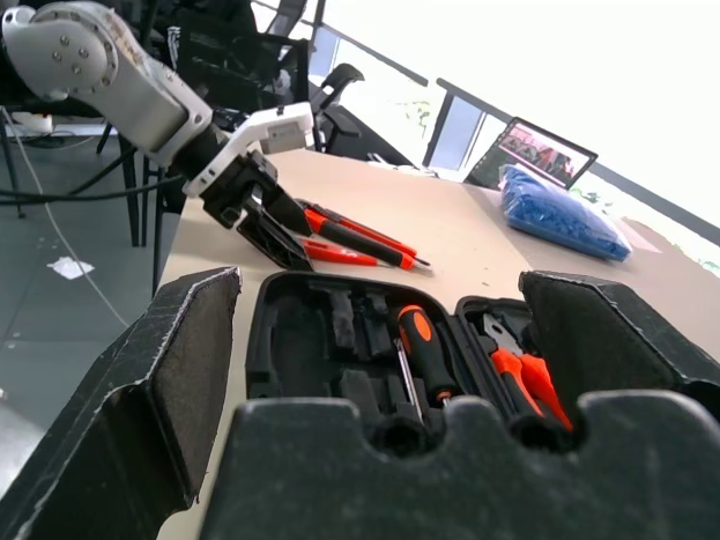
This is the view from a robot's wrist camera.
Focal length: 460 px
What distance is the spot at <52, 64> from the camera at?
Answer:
0.274 metres
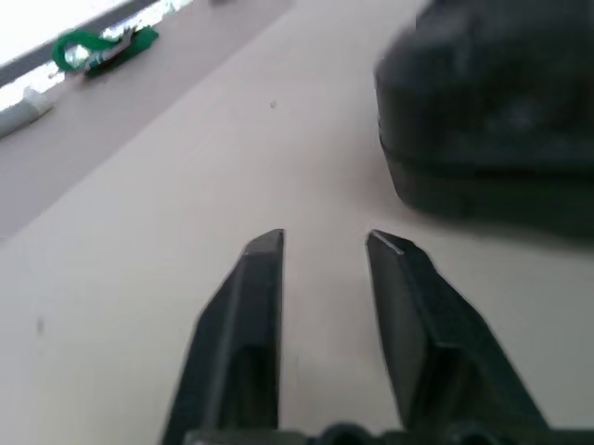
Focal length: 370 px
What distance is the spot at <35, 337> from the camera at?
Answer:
0.141 metres
